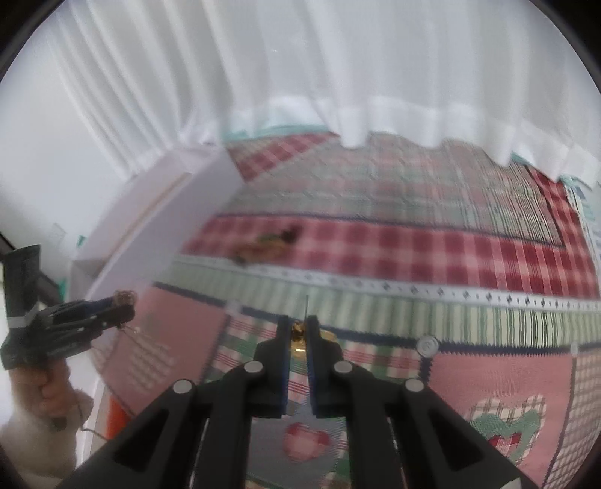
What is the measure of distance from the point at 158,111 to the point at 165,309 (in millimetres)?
682

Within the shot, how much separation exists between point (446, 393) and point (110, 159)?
1419mm

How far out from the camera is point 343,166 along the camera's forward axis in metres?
0.402

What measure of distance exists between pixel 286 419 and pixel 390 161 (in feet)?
1.423

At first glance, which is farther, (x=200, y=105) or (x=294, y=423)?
(x=200, y=105)

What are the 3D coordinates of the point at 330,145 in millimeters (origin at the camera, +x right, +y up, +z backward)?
(74, 251, -459)

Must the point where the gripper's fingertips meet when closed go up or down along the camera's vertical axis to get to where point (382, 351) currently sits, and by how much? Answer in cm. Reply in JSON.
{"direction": "down", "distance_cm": 5.8}

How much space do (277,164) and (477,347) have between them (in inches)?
19.04

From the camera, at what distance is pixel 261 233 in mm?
362

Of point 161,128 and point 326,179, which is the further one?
point 161,128

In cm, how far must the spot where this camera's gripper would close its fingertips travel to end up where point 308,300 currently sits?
14.8

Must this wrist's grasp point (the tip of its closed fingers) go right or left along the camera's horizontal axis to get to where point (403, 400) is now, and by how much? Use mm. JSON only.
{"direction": "right", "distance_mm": 31}

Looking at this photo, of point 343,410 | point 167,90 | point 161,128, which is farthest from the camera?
point 161,128

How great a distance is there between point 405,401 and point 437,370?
18.4 cm

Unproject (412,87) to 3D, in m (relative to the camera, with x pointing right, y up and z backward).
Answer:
(0.218, 0.322, -0.298)

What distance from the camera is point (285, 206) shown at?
0.384m

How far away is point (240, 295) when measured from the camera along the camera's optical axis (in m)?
0.309

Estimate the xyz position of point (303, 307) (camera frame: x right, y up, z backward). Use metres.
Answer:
(0.008, -0.057, -0.272)

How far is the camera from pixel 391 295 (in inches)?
9.63

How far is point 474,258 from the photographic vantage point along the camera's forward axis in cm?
23.0

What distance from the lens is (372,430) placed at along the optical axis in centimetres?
4.4

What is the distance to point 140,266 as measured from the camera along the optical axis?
0.351 metres

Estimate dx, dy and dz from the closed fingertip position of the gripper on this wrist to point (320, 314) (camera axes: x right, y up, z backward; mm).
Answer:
(26, -27, -132)

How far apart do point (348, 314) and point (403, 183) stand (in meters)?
0.237

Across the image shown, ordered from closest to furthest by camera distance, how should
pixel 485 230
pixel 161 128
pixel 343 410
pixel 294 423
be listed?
1. pixel 343 410
2. pixel 294 423
3. pixel 485 230
4. pixel 161 128

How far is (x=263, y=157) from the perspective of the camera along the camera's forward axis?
51.4cm

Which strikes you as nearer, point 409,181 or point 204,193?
point 409,181
